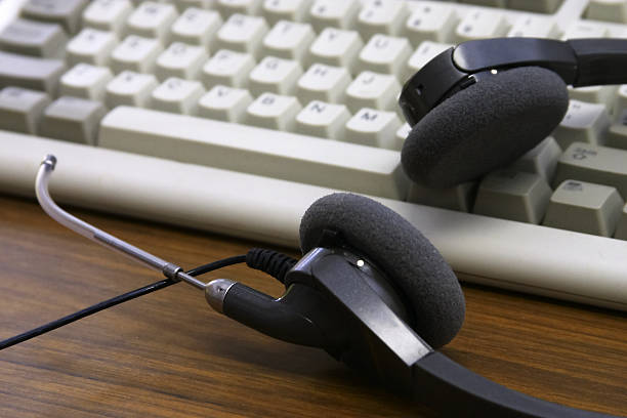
(1) Looking at this photo, what's the depth of the cable strain relief? Give it in centimeters.
Solution: About 44.8 cm
(2) Find the real distance, not the image one, between the black plastic arm at column 516, row 55 and the headphone ear cup at column 485, row 126. Give it in centimeters.
Solution: About 4.0 cm
(3) Looking at this picture, how long is the headphone ear cup at column 485, row 126? Give it in centimeters.
Solution: About 5.8 cm
(4) Teleop here, how wide is the cable strain relief so I can set the jaws? Give it in centimeters.
Solution: About 0.8 cm
(5) What is the depth value of the black plastic arm at column 516, row 55? Give it in centimeters.
Solution: About 46.7 cm
(6) how long the keyboard key at column 256, row 152 is? Give it in centimeters.
Solution: About 11.3 cm
(7) Say how far the keyboard key at column 256, row 152 is from the cable strain relief at column 269, row 262. Give it in centimeters.
Solution: About 6.7 cm
